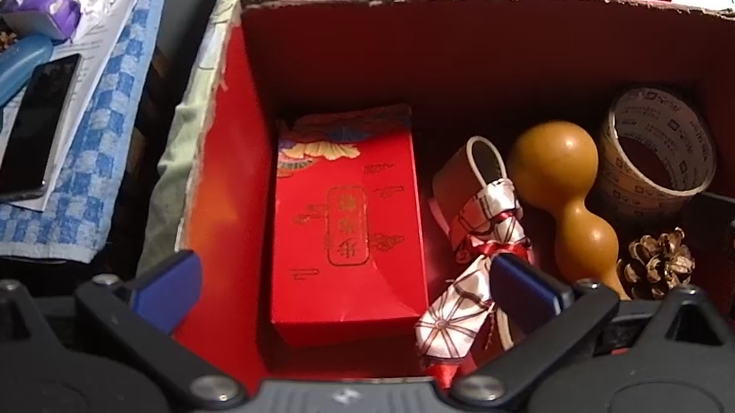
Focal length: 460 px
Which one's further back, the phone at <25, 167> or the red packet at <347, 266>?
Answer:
the phone
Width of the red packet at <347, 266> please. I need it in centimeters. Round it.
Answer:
8 centimeters
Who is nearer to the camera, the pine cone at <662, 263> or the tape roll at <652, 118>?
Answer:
the pine cone
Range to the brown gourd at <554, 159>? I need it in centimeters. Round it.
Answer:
24 centimeters
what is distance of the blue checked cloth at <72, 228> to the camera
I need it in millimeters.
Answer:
319 millimeters
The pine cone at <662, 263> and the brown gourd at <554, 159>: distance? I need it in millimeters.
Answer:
92 millimeters
